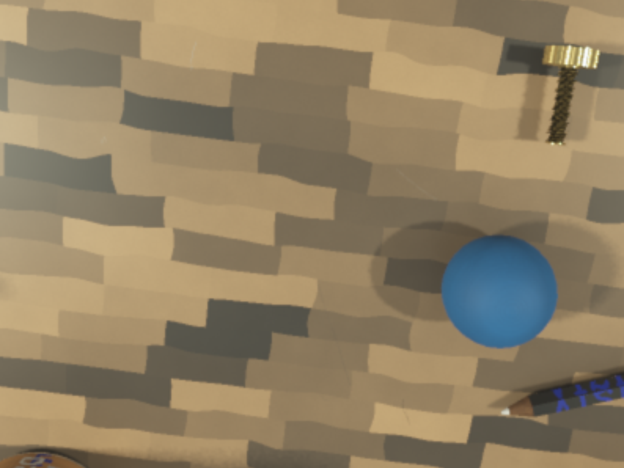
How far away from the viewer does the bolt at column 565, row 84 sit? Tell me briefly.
Its depth is about 220 mm.
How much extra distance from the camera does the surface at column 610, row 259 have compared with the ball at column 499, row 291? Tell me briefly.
About 36 mm further away.
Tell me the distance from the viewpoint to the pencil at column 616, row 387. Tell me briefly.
Approximately 250 mm.
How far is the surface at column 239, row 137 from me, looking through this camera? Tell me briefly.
That's 246 mm.
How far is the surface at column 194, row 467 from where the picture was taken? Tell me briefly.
Roughly 283 mm from the viewpoint.
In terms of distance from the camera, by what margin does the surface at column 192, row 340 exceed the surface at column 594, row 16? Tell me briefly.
Looks like 44 mm.
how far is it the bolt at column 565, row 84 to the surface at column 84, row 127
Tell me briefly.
Somewhere around 185 mm.
